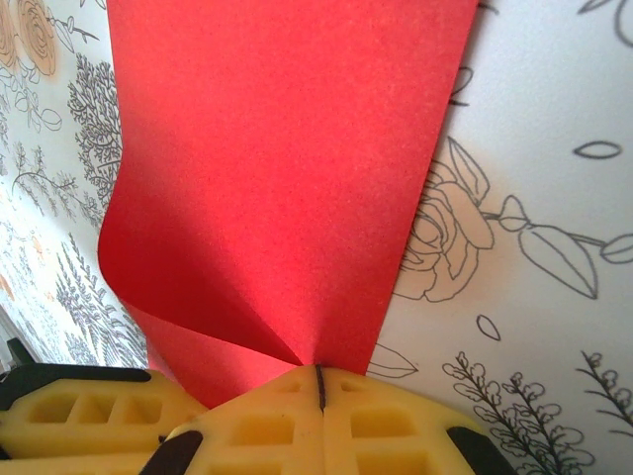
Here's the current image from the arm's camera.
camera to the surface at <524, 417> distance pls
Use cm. 6.2 centimetres.
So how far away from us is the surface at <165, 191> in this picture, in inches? 3.9 inches.
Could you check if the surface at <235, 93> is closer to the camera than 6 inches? Yep.
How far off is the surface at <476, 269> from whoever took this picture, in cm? 5.9 centimetres.
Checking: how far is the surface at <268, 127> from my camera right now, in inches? 2.8 inches.
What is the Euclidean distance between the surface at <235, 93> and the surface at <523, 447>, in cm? 8.1 centimetres.
